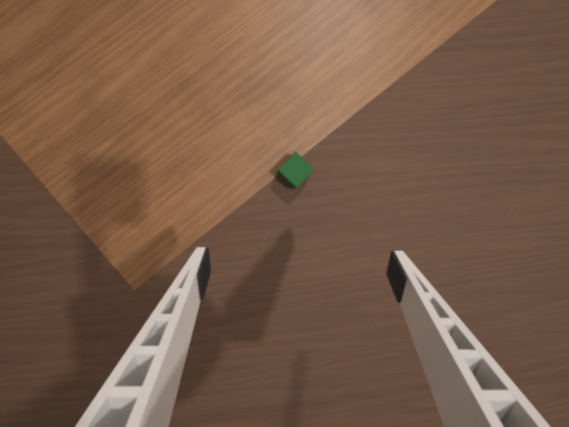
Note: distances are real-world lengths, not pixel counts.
How far from the spot at pixel x=302, y=251 is the spot at pixel x=54, y=269? 18.3 centimeters
Depth reading at the spot at pixel x=229, y=66? 25.9 centimeters
What's the z-distance of the spot at pixel x=492, y=237 from the camera? 28.0 centimeters
Give me the depth of the cube at pixel x=295, y=170. 24.7 centimeters
What is the distance between the spot at pixel x=492, y=237 and the cube at pixel x=295, y=170, measured point to point? 16.9 centimeters
